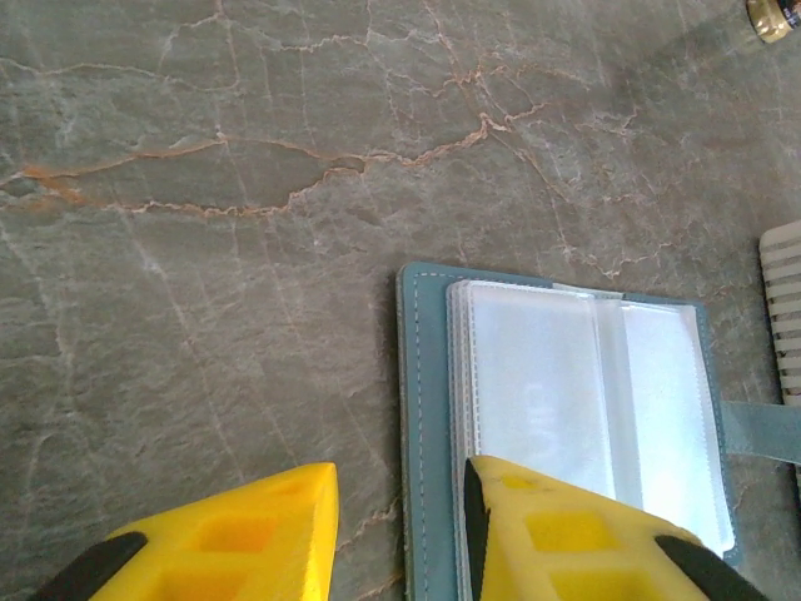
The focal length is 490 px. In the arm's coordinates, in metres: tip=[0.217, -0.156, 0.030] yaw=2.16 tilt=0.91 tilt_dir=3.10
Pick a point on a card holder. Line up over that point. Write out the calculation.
Card holder: pixel (570, 401)
Going straight down, the gripper lands at: (343, 474)
Gap right in the image ~ 0.067 m
Gap up in the image ~ 0.016 m
Image right, in the arm's axes = (cos(yaw), sin(yaw)) = (cos(2.16), sin(2.16)) = (-0.556, 0.831)
Image up, in the arm's axes = (-sin(yaw), cos(yaw)) = (-0.831, -0.556)
Move = gap right * image right + gap up * image up = 0.067 * (-0.556, 0.831) + 0.016 * (-0.831, -0.556) = (-0.051, 0.047) m
Goal = tip + move = (0.217, -0.156) + (-0.051, 0.047) = (0.166, -0.109) m
Length of the move = sqrt((-0.051)**2 + 0.047**2) = 0.069 m
Lined up before the move (within 0.02 m)? 0.069 >= 0.02, so no
